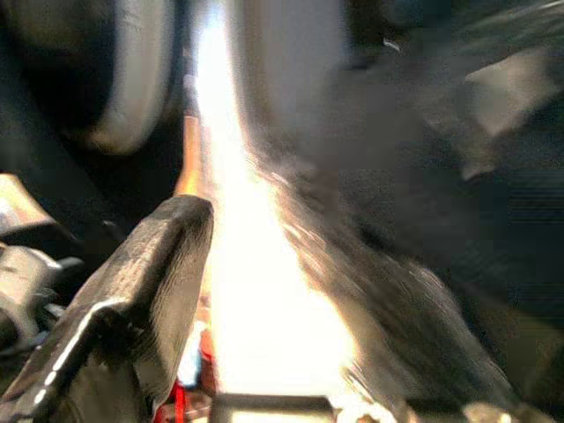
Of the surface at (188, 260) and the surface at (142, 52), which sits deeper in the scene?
the surface at (142, 52)
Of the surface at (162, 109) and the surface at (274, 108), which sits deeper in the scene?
the surface at (162, 109)
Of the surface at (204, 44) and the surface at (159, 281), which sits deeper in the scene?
the surface at (204, 44)
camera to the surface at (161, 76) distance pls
I'd say 0.263 m.
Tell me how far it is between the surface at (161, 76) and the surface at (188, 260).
Around 0.229 m.
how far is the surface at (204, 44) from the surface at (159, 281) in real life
It comes to 0.240 m.
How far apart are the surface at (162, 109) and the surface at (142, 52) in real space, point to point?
It's about 0.049 m.
